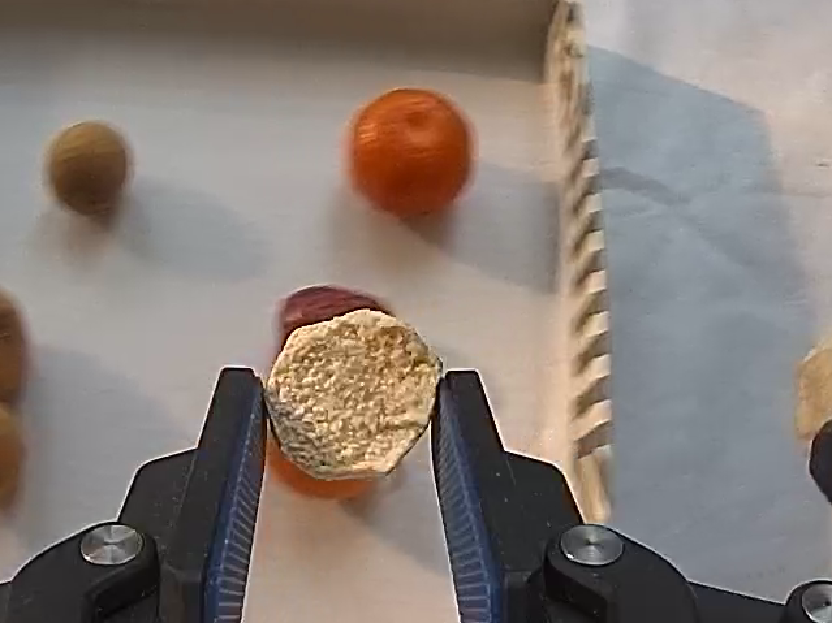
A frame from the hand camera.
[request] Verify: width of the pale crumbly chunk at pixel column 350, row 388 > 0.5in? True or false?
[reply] True
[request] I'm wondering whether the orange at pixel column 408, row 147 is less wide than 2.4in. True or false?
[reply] True
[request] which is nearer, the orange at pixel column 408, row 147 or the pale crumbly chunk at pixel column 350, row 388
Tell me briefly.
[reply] Going with the pale crumbly chunk.
